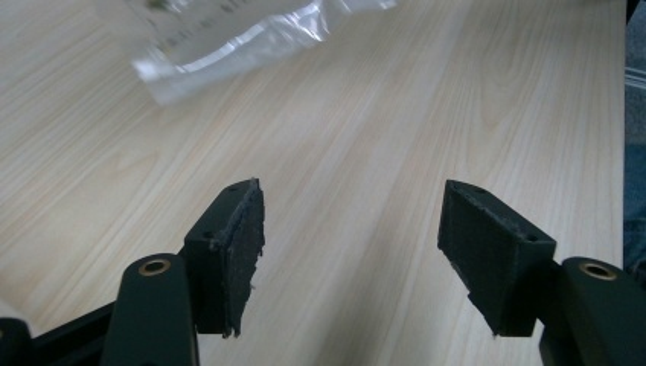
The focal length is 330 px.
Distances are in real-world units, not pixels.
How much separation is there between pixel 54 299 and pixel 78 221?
0.128 ft

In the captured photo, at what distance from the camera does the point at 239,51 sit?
23.6 centimetres

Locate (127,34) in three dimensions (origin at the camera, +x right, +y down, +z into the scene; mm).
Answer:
(-150, -114, 252)

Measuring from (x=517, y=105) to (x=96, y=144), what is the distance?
0.26 meters

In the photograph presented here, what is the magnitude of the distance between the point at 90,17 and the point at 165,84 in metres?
0.12

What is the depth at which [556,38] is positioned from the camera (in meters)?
0.23

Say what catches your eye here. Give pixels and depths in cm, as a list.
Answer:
- bag [229, 38]: 24.3 cm

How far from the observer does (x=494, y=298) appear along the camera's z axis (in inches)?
3.02

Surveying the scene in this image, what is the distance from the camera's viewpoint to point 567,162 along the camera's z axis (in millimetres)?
178

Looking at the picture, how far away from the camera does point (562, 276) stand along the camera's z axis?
0.07 m

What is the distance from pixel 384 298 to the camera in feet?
0.48

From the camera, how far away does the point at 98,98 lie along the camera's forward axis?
216 mm

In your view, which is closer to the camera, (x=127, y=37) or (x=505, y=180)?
(x=505, y=180)

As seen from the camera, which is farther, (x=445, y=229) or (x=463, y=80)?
(x=463, y=80)

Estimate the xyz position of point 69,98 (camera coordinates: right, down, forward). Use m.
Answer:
(-0.168, -0.056, 0.217)

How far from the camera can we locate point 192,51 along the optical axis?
238 millimetres

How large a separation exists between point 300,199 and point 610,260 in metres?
0.15

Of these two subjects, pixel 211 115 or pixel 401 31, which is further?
pixel 401 31
